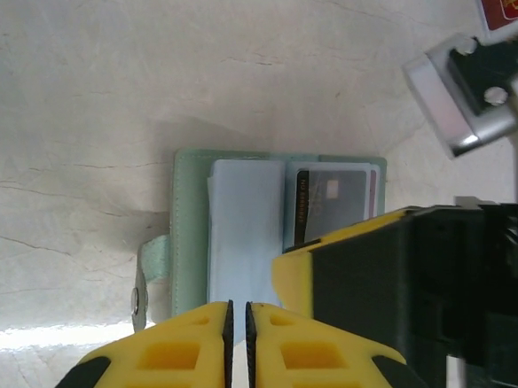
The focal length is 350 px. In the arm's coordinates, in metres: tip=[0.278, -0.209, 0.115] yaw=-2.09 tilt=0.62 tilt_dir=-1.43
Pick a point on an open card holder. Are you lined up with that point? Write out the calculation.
Open card holder: at (188, 224)
Where the gripper would land, going straight down: (145, 244)
Error right in the image ~ 0.022 m
Error up in the image ~ 0.008 m
Image right, in the arm's axes = (cos(yaw), sin(yaw)) = (cos(-2.09), sin(-2.09)) = (-0.496, -0.868)
Image up, in the arm's axes = (-sin(yaw), cos(yaw)) = (0.868, -0.496)
Move = error right * image right + error up * image up = 0.022 * (-0.496, -0.868) + 0.008 * (0.868, -0.496) = (-0.004, -0.023) m
Goal = tip + move = (0.278, -0.209) + (-0.004, -0.023) = (0.274, -0.232) m
Distance to move = sqrt((-0.004)**2 + (-0.023)**2) = 0.023 m
Lined up (within 0.02 m)? 0.023 >= 0.02, so no
